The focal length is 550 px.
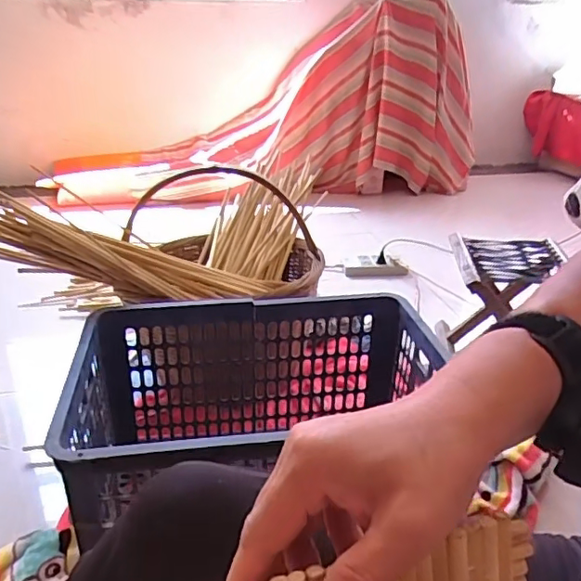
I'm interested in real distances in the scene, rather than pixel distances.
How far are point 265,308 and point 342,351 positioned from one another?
164mm

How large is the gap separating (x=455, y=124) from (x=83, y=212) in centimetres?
161.9

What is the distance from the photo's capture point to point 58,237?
0.829 m

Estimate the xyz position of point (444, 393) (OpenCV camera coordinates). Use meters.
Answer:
(0.072, 0.049, 0.261)

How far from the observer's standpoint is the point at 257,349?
0.900 meters

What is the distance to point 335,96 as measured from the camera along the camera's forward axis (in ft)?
7.453

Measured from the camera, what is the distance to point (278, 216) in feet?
4.086

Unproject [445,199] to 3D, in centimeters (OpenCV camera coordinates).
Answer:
(65.7, -38.9, 235.6)

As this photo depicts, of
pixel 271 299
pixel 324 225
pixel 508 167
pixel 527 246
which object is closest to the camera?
pixel 271 299

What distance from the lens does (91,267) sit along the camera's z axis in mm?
895

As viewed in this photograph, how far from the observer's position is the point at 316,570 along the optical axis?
0.230 m

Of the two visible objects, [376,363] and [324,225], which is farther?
[324,225]

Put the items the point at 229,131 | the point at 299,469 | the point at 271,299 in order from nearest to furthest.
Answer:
the point at 299,469 < the point at 271,299 < the point at 229,131

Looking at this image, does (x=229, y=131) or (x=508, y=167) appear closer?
(x=229, y=131)

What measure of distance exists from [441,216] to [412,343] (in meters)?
1.459

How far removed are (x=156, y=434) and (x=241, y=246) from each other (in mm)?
468

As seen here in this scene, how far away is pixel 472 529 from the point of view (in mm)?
251

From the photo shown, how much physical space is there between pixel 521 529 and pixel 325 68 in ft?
7.387

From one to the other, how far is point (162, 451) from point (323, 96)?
1991 millimetres

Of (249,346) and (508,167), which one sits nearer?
(249,346)

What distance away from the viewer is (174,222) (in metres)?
2.205

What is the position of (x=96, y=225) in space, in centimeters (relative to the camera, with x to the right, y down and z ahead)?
(-77.4, -26.0, 220.4)

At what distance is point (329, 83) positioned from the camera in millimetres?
2281
